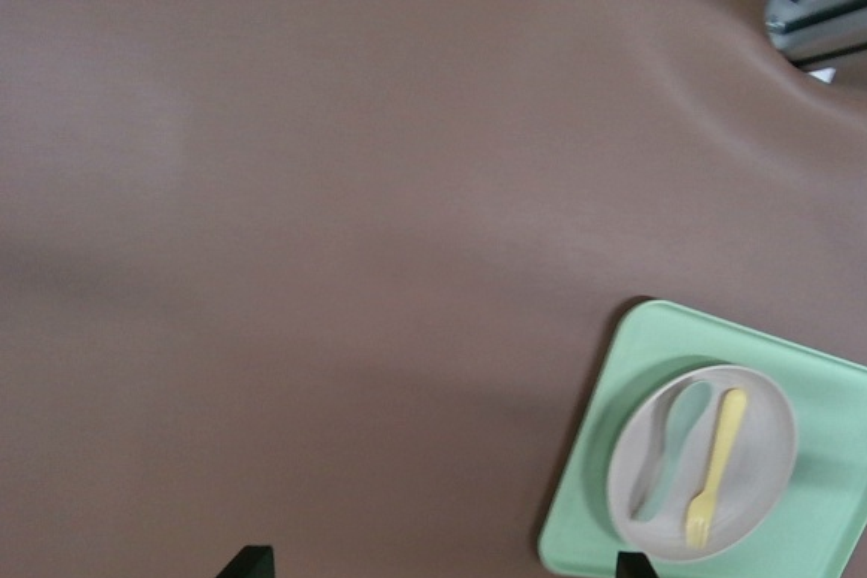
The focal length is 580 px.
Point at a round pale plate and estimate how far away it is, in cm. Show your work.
Location: (757, 474)
Edge pixels: (624, 539), (778, 385)
Size in pixels = √((778 - 624)² + (539 - 385)²) = 218 px
Real size ≈ 20.0 cm
Depth = focal length · real size / size in pixels = 580 · 20.0 / 218 = 53.2 cm
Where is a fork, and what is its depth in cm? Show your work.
Location: (702, 508)
Edge pixels: (691, 547), (736, 389)
Size in pixels = √((736 - 691)² + (547 - 389)²) = 164 px
Real size ≈ 16.1 cm
Depth = focal length · real size / size in pixels = 580 · 16.1 / 164 = 56.9 cm
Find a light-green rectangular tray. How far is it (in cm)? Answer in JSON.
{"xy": [857, 411], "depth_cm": 58.9}
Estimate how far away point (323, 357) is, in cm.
43.0
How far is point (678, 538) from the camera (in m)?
0.558
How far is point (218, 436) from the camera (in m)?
0.424
